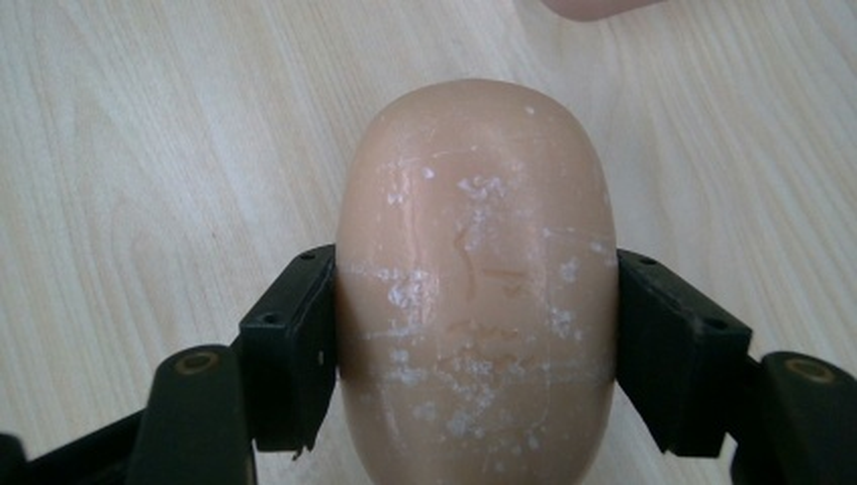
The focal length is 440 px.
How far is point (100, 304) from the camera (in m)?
0.15
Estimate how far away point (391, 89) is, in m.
0.16
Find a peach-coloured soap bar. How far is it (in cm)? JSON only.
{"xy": [478, 285], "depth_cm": 7.0}
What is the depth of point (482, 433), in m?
0.07
